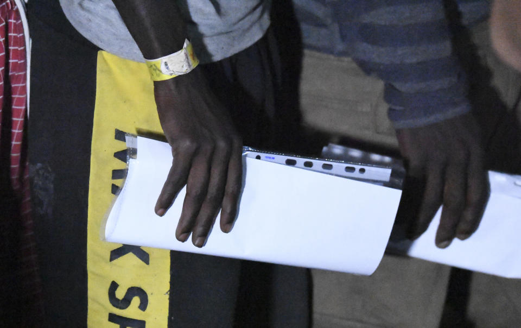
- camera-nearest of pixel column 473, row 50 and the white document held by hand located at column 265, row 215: The white document held by hand located at column 265, row 215.
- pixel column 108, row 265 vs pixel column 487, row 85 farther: Pixel column 487, row 85.
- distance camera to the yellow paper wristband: 0.672m.
